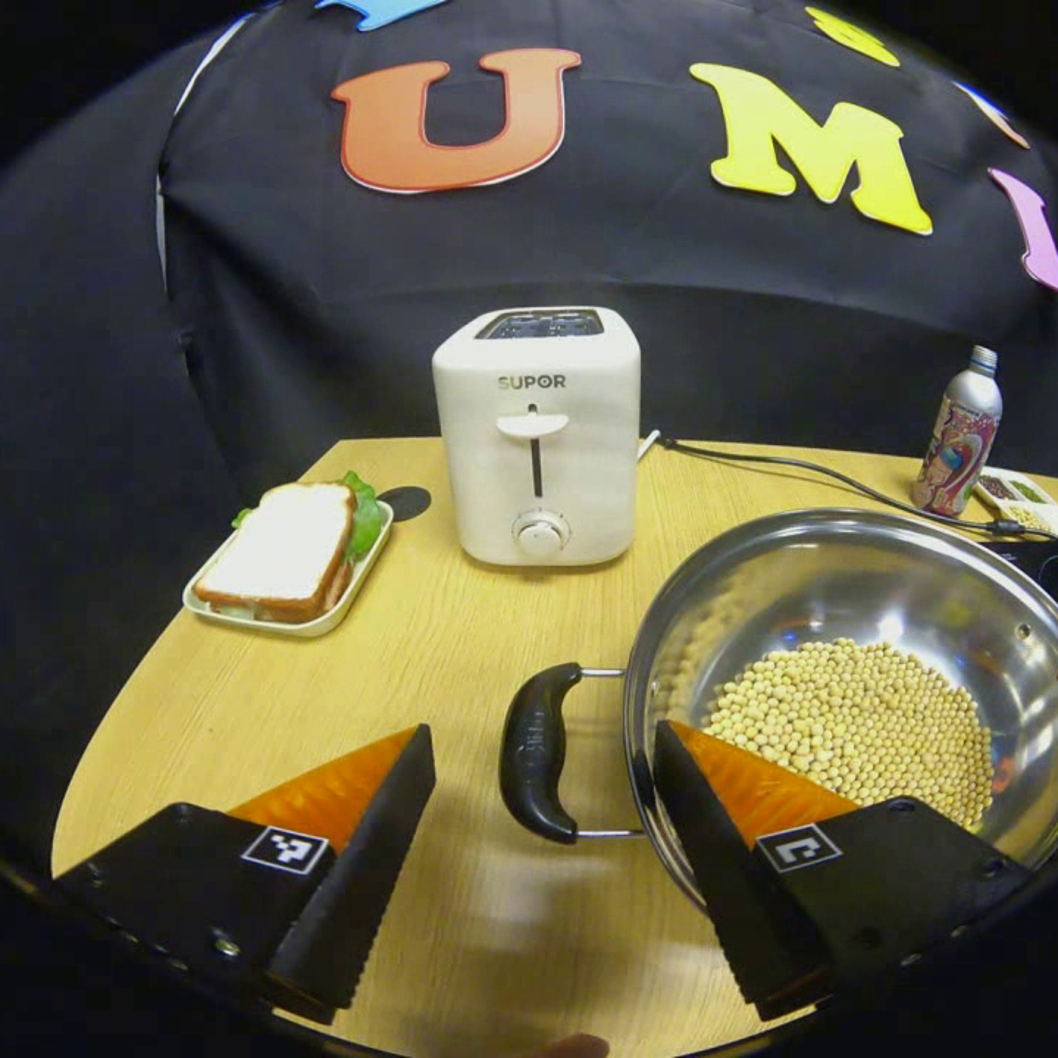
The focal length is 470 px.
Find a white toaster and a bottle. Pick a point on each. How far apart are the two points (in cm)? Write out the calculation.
White toaster: at (540, 365), depth ≈ 22.3 cm
Bottle: at (945, 465), depth ≈ 31.2 cm
Gap in the image plane ≈ 36.4 cm
Depth gap = 31.2 - 22.3 = 8.9 cm
Distance = √(gap in the image plane² + depth gap²) = √(36.4² + 8.9²) = 37.5 cm
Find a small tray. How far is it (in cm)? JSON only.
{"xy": [325, 622], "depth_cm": 24.9}
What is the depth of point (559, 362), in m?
0.22
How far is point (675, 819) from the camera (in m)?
0.11
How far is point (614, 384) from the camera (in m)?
0.23
